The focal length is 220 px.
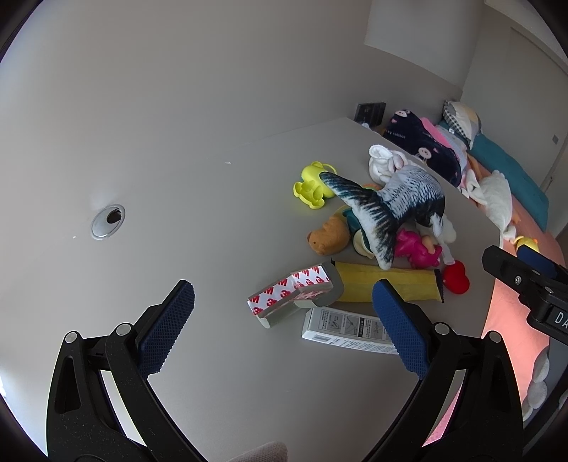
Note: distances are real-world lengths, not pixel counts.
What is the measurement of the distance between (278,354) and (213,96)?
337mm

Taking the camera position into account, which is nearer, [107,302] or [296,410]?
[296,410]

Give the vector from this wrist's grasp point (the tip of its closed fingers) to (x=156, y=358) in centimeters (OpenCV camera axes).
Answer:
(-5.0, 1.7, -6.8)

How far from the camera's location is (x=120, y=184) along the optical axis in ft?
0.83

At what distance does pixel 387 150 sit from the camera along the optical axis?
11.03 inches

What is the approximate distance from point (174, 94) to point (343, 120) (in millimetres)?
414

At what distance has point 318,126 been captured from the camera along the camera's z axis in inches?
18.00

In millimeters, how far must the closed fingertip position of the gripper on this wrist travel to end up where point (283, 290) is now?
62

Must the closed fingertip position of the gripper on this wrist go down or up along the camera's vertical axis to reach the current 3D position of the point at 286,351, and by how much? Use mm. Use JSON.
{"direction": "down", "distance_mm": 75}

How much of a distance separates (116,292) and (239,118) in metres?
0.31

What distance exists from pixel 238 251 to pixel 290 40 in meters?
0.34

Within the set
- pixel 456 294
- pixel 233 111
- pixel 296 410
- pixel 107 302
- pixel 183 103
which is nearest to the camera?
pixel 296 410

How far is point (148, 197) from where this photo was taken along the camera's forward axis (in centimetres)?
26.9

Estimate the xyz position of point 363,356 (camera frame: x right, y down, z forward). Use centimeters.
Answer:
(7.3, 12.2, 16.9)

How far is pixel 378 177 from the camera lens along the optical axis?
0.32m

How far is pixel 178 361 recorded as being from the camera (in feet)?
0.49

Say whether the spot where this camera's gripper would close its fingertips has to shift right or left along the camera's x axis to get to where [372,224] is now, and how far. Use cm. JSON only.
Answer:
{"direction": "right", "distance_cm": 7.3}

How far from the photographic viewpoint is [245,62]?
260 mm

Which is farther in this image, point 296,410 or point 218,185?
point 218,185

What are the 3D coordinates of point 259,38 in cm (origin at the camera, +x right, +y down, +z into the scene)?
(-3.8, -28.4, 24.1)

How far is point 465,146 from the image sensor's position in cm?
112.9

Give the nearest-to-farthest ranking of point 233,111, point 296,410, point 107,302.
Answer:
point 296,410 → point 107,302 → point 233,111

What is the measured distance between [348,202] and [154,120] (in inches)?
10.59

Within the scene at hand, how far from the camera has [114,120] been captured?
0.628ft

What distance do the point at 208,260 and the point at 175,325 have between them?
14.2cm

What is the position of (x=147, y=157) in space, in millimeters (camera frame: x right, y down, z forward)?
(-201, -99, 263)

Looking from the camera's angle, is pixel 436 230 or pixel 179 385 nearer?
pixel 179 385
